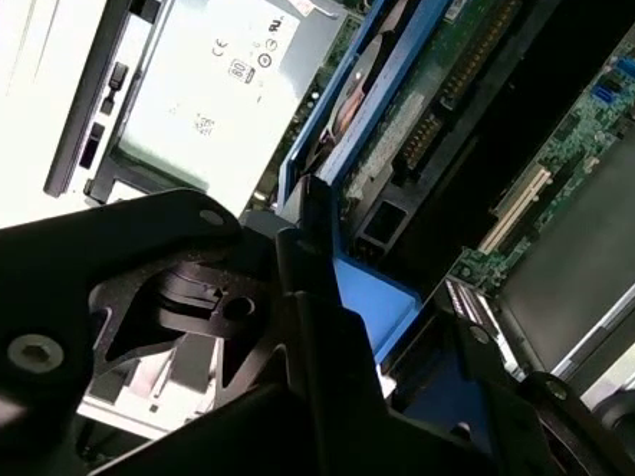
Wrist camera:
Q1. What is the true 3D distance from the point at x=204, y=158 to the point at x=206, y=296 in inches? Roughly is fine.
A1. 9 inches

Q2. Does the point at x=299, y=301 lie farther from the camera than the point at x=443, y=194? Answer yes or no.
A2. No

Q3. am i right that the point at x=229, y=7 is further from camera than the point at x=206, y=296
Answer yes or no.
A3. Yes

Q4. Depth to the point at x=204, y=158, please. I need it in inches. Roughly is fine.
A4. 12 inches

